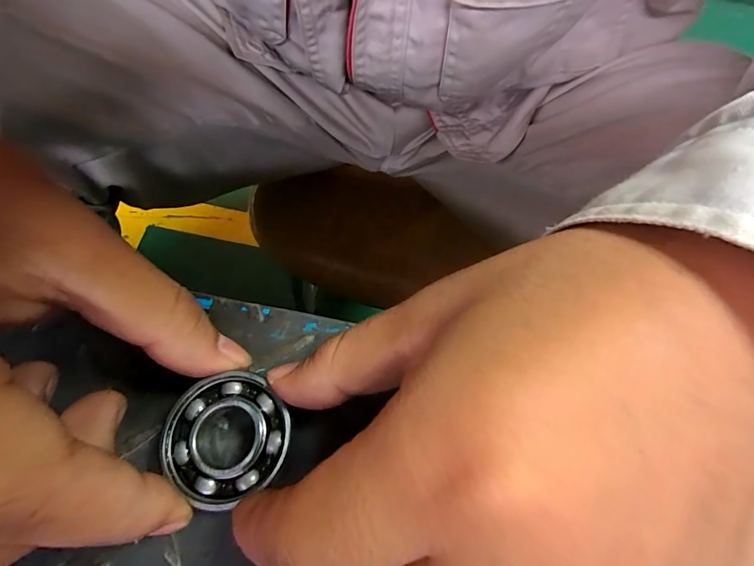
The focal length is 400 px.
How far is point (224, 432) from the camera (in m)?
0.118
